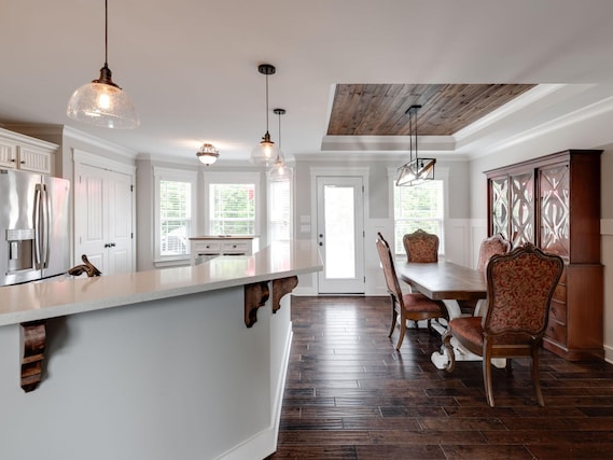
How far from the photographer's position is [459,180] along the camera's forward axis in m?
5.56

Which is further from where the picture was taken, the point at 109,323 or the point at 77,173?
the point at 77,173

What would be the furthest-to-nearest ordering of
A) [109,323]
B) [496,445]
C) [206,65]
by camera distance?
[206,65] → [496,445] → [109,323]

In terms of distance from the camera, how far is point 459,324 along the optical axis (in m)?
2.66

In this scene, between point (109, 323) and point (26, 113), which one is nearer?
point (109, 323)

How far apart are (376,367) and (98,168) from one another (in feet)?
14.2

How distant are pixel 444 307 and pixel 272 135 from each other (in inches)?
112

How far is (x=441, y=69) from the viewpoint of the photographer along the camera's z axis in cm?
240

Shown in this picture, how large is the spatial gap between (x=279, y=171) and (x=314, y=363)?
6.50 feet

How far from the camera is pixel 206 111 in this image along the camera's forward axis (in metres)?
3.33

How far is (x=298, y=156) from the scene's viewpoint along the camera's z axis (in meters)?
5.42

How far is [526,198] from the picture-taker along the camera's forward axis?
12.1 ft

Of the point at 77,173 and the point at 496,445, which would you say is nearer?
the point at 496,445

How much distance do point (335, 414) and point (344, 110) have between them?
121 inches

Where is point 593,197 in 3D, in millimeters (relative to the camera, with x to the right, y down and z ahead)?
(2659, -300, 3088)

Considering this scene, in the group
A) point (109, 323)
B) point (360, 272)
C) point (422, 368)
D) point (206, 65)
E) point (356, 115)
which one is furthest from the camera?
point (360, 272)

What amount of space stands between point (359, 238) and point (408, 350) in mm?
2495

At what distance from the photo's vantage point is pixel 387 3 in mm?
1664

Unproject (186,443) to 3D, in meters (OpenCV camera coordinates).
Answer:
(-0.54, 0.97, 1.45)

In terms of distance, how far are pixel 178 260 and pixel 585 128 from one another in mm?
5809

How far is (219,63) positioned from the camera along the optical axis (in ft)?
7.54

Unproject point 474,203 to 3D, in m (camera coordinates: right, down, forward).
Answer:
(2.76, -0.44, 5.42)

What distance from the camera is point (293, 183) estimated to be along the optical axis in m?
5.52
